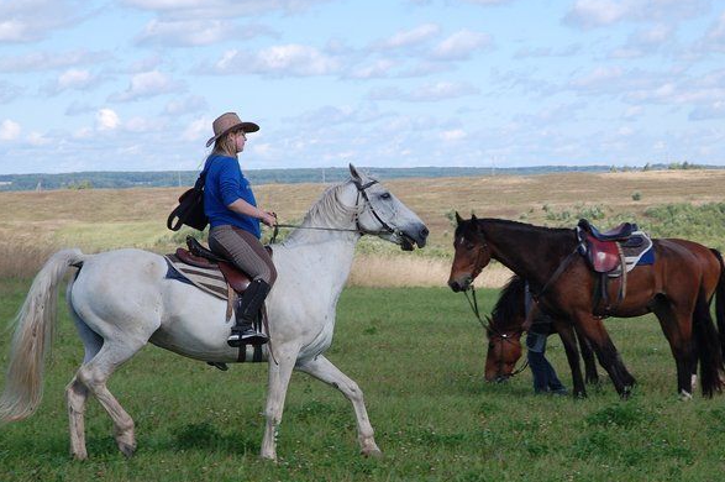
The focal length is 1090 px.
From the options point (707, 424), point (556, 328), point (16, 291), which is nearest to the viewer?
point (707, 424)

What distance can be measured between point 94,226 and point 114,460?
227 ft

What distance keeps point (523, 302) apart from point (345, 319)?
9342mm

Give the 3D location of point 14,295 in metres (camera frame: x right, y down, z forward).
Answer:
(-8.53, 1.35, 27.13)

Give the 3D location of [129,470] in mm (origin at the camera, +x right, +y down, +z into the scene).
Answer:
(-1757, 1727, 8296)

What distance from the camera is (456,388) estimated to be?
45.5 feet

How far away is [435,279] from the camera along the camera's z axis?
35019mm

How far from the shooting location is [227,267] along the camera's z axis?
923 centimetres

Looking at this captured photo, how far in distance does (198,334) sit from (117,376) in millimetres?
5945

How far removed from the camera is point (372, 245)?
145 feet

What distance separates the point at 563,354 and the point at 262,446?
9568 mm

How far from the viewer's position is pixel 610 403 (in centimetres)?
1191

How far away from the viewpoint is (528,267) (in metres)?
13.0

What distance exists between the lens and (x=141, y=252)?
30.1 ft

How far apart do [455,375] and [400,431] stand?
16.2ft

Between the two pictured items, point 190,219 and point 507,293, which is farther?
point 507,293

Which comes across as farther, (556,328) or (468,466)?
(556,328)

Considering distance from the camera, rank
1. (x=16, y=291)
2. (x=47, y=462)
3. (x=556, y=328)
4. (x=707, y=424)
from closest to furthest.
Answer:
(x=47, y=462) → (x=707, y=424) → (x=556, y=328) → (x=16, y=291)

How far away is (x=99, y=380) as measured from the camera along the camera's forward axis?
29.2 feet

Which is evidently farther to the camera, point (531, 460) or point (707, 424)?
point (707, 424)

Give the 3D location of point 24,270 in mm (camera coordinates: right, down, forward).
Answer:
(-9686, 833, 31700)

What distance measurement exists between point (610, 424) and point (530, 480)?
2620mm

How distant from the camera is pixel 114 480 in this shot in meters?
7.92
